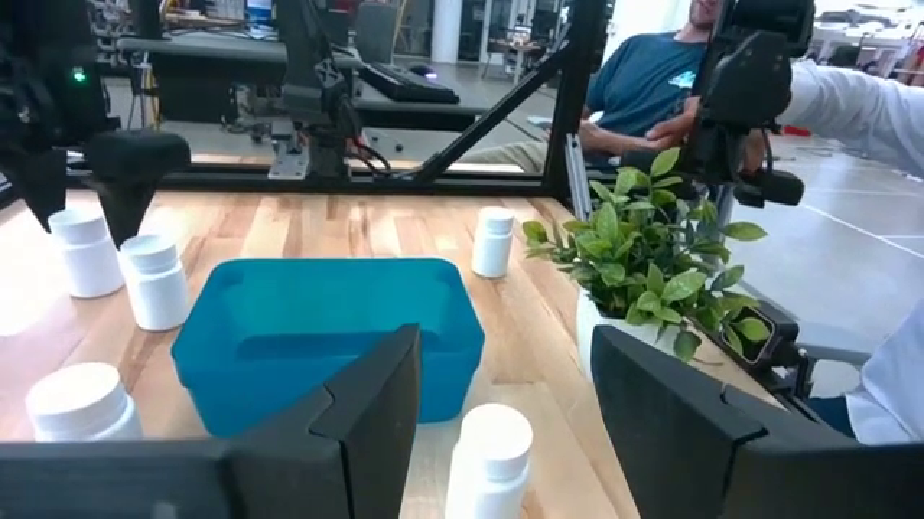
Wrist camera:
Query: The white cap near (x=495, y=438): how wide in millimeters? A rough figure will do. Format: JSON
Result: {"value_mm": 34}
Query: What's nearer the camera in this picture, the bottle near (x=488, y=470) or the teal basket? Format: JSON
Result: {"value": "bottle"}
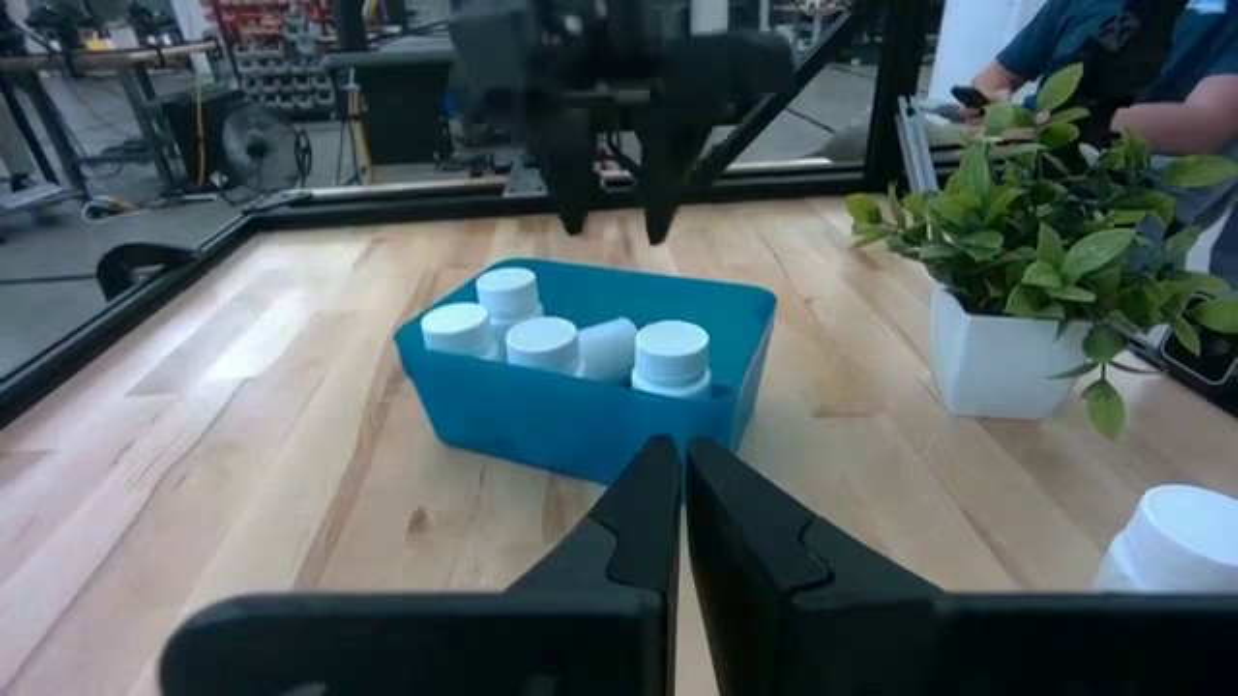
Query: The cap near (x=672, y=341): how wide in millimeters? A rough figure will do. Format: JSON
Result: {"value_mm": 34}
